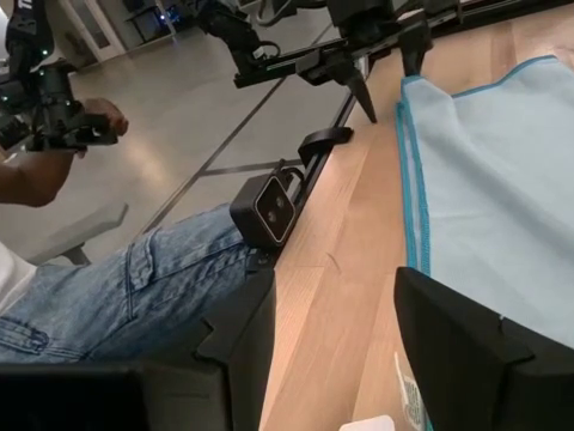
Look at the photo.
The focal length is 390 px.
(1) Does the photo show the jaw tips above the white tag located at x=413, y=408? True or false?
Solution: True.
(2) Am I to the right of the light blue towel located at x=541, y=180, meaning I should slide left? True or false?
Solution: false
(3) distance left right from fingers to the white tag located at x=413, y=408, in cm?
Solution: It comes to 4.6 centimeters to the right.
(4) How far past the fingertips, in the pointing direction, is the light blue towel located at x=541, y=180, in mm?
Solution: 172 millimeters along the approach axis.
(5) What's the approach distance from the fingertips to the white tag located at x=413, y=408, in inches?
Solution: It's 1.9 inches.
